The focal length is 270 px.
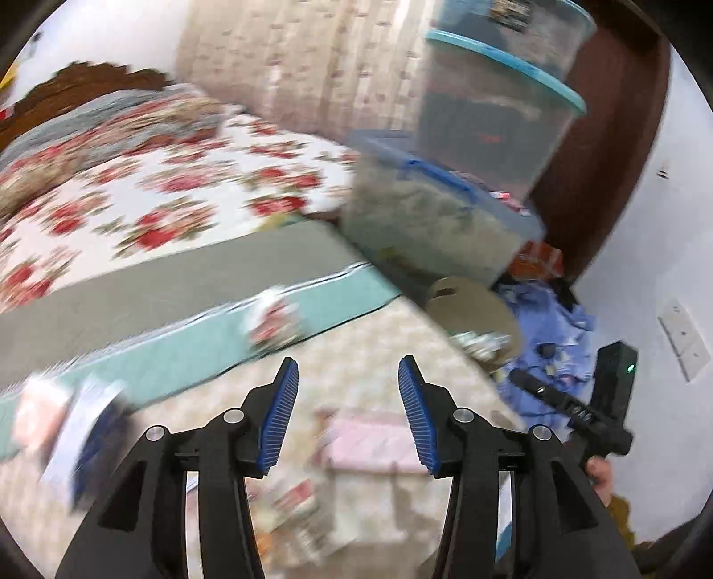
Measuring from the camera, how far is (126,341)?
0.237 m

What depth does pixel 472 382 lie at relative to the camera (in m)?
0.331

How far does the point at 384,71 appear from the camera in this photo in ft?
2.858

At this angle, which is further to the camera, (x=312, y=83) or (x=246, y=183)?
(x=312, y=83)

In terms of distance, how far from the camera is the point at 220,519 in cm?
3.9

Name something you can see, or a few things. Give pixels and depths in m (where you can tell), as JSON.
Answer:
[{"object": "crumpled red-and-white wrapper", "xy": [274, 321], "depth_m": 0.284}, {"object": "floral bed", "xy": [156, 201], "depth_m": 0.581}, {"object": "pink paper", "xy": [370, 441], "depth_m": 0.222}, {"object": "blue-white packet", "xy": [85, 428]}]

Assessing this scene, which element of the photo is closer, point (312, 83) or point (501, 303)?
point (501, 303)

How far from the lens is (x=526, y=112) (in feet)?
1.185

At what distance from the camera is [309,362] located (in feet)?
0.982

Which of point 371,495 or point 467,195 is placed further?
point 467,195

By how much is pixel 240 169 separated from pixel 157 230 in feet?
1.493

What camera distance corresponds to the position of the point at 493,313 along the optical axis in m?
0.531

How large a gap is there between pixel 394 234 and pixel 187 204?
536 millimetres

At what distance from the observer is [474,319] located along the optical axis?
1.822 ft

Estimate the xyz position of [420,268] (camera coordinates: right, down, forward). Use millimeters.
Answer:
(164, -72, 616)

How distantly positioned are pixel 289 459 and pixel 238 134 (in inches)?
55.43

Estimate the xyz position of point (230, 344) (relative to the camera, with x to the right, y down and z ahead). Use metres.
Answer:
(-0.133, 0.050, 0.284)

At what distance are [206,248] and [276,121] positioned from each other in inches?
50.67
